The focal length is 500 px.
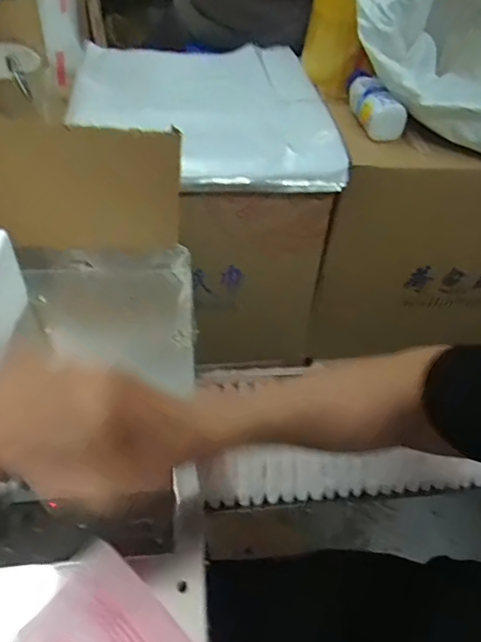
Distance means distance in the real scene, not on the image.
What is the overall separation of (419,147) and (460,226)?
12.4cm

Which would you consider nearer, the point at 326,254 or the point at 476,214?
the point at 476,214

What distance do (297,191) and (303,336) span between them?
0.970 ft

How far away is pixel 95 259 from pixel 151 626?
1.152ft

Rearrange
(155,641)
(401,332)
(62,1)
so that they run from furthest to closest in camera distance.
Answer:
1. (401,332)
2. (62,1)
3. (155,641)

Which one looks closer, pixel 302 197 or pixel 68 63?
pixel 302 197

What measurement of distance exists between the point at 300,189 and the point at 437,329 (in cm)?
36.9

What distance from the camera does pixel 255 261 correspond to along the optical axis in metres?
0.724

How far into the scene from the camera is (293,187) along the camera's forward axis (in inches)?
23.64

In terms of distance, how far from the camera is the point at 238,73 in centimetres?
72.6

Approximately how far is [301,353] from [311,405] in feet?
1.664

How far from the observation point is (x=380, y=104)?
607 mm

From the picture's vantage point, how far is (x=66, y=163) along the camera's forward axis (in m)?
0.472

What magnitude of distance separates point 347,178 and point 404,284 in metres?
0.226

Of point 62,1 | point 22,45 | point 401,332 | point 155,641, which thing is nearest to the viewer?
point 155,641

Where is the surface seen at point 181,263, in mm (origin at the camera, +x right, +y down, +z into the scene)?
(-64, -63, 544)

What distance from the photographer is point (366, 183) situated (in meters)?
0.623

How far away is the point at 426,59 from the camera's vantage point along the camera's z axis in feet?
2.031

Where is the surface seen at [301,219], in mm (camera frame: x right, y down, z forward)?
(81, -134, 661)

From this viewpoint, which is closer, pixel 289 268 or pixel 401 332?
pixel 289 268

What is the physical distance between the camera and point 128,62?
72.4cm

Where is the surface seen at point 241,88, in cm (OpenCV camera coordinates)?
(0.2, -31.5, 67.4)

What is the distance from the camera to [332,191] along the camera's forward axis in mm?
603
